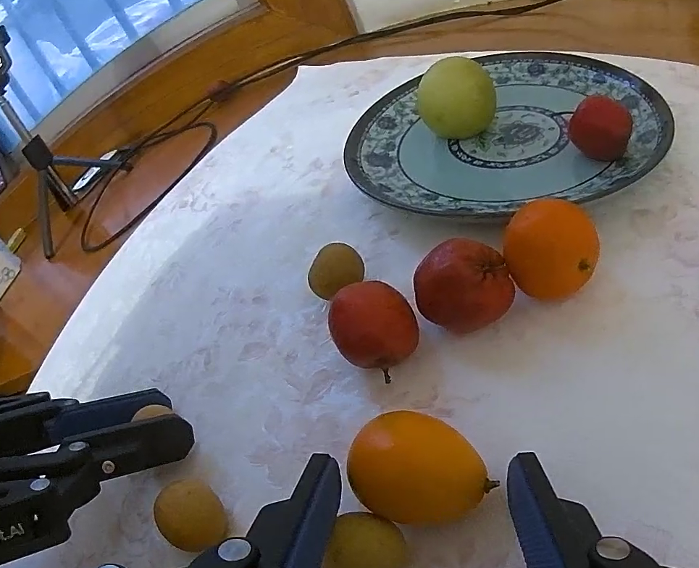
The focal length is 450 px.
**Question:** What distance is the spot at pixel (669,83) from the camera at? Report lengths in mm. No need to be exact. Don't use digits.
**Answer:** two hundred twenty-one millimetres

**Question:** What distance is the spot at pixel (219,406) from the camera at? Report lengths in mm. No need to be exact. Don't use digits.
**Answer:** one hundred eighty-two millimetres

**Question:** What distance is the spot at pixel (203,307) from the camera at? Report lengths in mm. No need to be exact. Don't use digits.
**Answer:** two hundred thirty-one millimetres

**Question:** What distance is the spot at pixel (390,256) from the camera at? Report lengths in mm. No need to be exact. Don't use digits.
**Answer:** one hundred ninety-eight millimetres

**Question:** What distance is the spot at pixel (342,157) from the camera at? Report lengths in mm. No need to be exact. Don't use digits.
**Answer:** two hundred seventy-seven millimetres

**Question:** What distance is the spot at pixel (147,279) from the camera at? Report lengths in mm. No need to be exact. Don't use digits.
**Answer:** two hundred eighty-one millimetres

